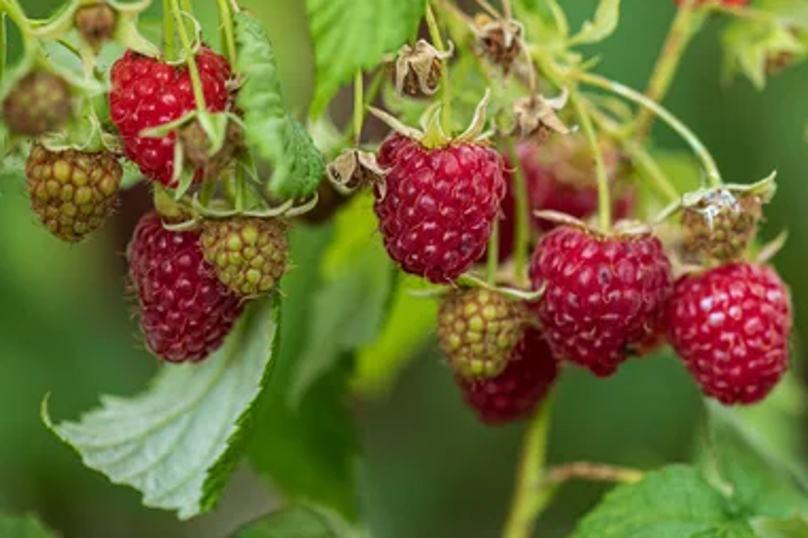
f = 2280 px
1. Width across the unripe green raspberry at (73, 189), please. In mm, please.
Around 13 millimetres
2. If I drew a straight line from the raspberry at (179, 293) to the unripe green raspberry at (73, 189), how long would it be? In mm, please.
Around 24 millimetres
3. What's the overall length of the raspberry at (179, 293)? In mm, please.
Around 21 millimetres
4. From the camera, how far is the raspberry at (179, 293)? In mm, please.
Around 311 millimetres
